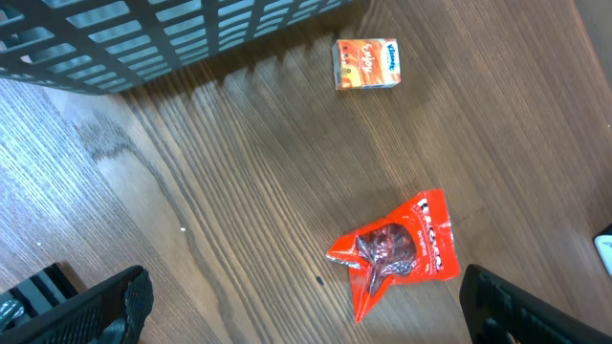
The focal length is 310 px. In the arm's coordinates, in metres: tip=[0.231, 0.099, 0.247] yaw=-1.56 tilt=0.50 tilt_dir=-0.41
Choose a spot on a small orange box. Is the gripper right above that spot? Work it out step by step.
Small orange box: pixel (366, 57)
Where the gripper would land: (254, 202)
Error right in the image ~ 0.121 m
Error up in the image ~ 0.163 m
Image right, in the arm's axes = (cos(yaw), sin(yaw)) = (cos(-1.56), sin(-1.56)) = (0.011, -1.000)
Image up, in the arm's axes = (-sin(yaw), cos(yaw)) = (1.000, 0.011)
Move = error right * image right + error up * image up = 0.121 * (0.011, -1.000) + 0.163 * (1.000, 0.011) = (0.164, -0.119) m
Goal = tip + move = (0.231, 0.099) + (0.164, -0.119) = (0.395, -0.020) m
Length of the move = sqrt(0.164**2 + (-0.119)**2) = 0.203 m
Lined up (within 0.02 m)? 0.203 >= 0.02, so no
